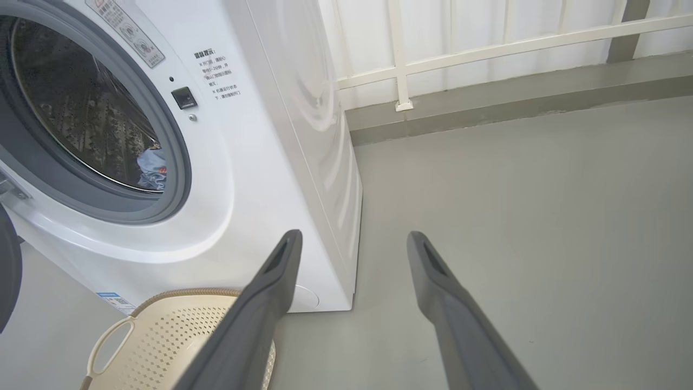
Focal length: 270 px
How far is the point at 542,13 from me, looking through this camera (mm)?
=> Maybe 849 millimetres.
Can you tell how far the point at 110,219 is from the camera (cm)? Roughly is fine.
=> Around 43 centimetres.
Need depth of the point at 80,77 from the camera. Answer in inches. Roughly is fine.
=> Depth: 19 inches.
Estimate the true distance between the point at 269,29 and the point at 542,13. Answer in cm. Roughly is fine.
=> It's about 102 centimetres.
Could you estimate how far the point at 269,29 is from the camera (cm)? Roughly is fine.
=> I'd say 29 centimetres.
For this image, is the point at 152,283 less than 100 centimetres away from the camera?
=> Yes
